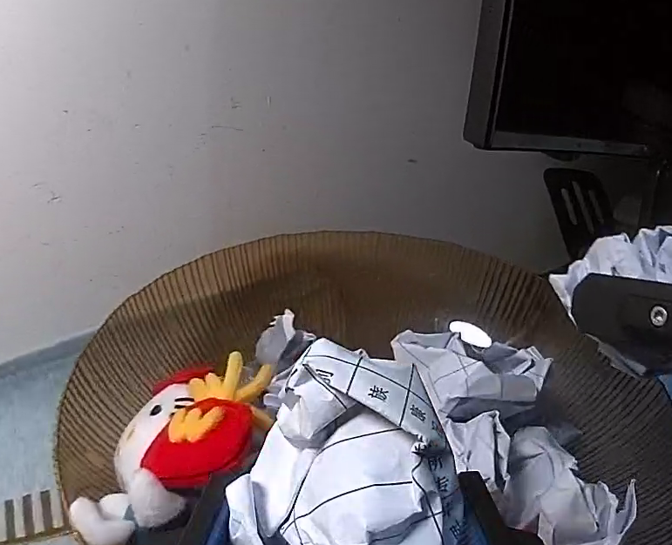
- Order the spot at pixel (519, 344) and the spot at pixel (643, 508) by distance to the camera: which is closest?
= spot at pixel (643, 508)
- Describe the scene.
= A large brown, translucent ribbed bowl holds crumpled sheets of paper and a small plush toy in red and white with yellow fries. Dark gripper parts show at the bottom edge. Behind the bowl are a pale wall, a dark screen and a dark chair.
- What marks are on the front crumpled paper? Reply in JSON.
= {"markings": ["dark grid lines", "printed characters"]}
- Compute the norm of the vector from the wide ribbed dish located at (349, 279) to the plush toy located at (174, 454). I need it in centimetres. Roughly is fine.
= 20
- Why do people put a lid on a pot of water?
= A lid traps heat, so the water boils faster and uses less energy.
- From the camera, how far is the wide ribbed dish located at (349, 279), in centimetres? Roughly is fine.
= 33
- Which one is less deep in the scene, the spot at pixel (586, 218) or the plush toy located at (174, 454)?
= plush toy located at (174, 454)
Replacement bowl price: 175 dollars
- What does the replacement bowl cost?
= 175 dollars
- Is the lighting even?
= No, the paper in front is brightly lit while the area at the upper right is quite dark.
